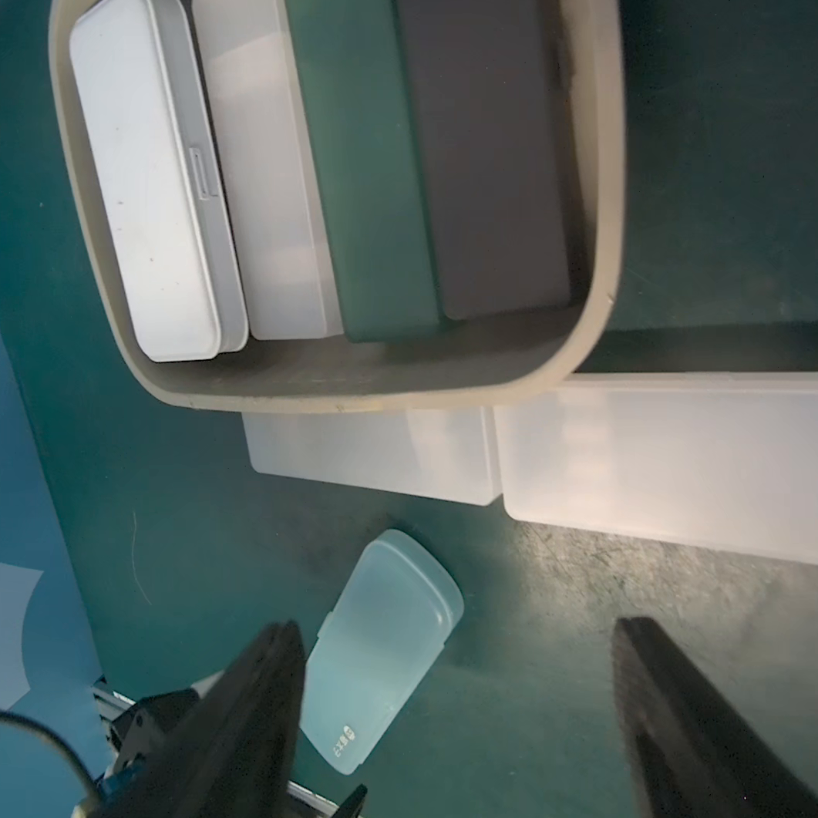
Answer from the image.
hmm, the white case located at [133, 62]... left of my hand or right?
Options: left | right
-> left
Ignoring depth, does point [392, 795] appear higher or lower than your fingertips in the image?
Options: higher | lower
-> lower
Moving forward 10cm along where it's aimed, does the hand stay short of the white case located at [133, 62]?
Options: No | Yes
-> Yes
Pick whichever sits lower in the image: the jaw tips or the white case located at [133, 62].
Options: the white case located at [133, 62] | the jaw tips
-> the jaw tips
